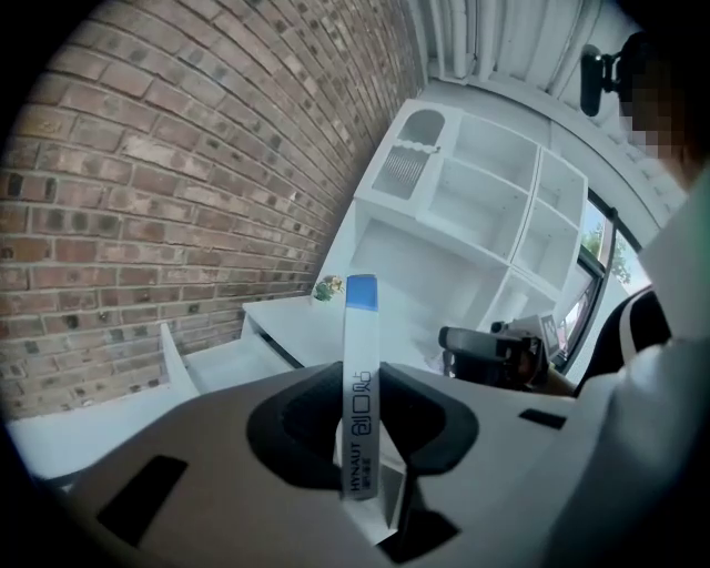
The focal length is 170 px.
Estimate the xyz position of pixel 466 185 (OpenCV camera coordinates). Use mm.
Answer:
(515, -464, 651)

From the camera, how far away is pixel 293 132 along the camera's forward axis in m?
0.42

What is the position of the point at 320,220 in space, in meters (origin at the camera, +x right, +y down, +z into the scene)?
(-0.187, -0.308, 0.781)

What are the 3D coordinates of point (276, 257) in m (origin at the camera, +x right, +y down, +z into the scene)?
(-0.343, -0.106, 0.660)

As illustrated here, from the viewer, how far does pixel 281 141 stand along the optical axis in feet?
1.35

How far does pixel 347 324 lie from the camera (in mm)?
101

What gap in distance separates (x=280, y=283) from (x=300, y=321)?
297mm

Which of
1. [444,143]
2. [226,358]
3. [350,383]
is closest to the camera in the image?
[350,383]

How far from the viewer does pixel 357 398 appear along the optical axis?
0.281 feet

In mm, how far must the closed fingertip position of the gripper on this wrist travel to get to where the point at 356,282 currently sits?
55

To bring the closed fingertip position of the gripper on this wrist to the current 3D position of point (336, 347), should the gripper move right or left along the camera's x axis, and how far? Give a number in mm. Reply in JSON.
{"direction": "left", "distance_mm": 75}

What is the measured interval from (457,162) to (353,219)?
52.8 cm

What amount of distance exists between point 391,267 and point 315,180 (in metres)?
0.59

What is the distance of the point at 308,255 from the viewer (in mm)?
842

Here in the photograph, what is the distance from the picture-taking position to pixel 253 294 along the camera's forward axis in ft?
2.06

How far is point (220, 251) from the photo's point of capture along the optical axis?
1.409 ft

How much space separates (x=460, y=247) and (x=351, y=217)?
50.6cm

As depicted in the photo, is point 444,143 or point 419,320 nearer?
point 444,143

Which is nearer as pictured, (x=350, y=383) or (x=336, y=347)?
(x=350, y=383)

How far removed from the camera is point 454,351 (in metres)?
0.15

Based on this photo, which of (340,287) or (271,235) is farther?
(340,287)

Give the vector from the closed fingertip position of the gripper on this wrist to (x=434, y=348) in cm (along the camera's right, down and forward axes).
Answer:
(38.6, 29.0, 68.4)

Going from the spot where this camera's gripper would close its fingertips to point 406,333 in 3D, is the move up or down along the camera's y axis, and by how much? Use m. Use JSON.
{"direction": "down", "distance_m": 0.227}

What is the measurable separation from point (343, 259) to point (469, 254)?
2.013 feet

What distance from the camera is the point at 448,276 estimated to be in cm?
83.6

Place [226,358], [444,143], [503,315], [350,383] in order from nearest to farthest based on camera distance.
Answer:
[350,383]
[226,358]
[444,143]
[503,315]

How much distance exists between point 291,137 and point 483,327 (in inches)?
37.76
